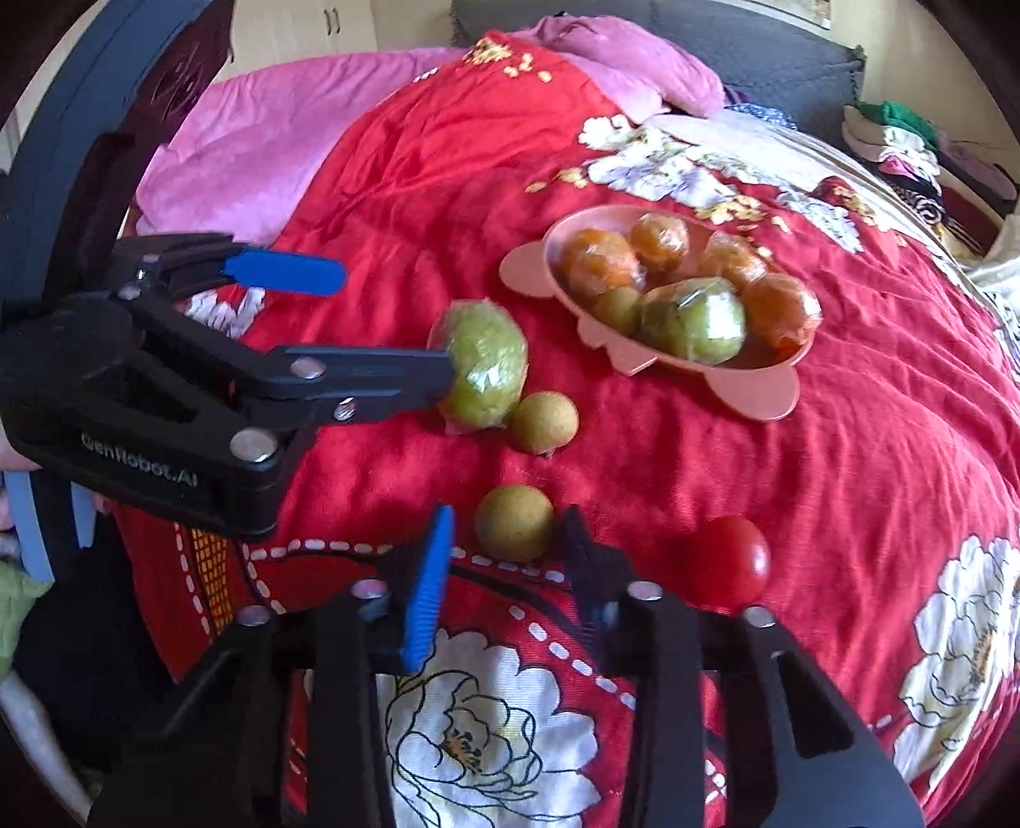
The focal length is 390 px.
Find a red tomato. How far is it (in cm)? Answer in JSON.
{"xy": [732, 561], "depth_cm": 9.9}
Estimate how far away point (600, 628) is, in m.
0.070
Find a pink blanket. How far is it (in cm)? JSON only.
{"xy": [254, 133], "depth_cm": 26.4}
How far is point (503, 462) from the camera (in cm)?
14.3
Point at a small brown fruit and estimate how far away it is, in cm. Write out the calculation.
Pixel: (542, 421)
Edge pixels: (519, 447), (569, 398)
Size in pixels = √((569 − 519)² + (447 − 398)²) = 70 px
Real size ≈ 2.6 cm
Distance = focal length × real size ÷ size in pixels = 390 × 2.6 ÷ 70 = 14.5 cm
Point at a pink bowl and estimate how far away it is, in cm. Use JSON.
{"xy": [762, 395], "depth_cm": 13.4}
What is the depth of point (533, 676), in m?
0.097
